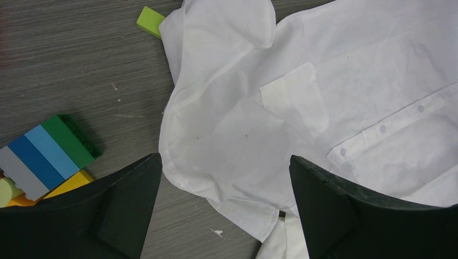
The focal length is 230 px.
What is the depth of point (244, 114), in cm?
28.6
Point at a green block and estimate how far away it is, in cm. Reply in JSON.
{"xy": [150, 20], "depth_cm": 28.9}
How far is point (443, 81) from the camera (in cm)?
41.8
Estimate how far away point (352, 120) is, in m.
0.378
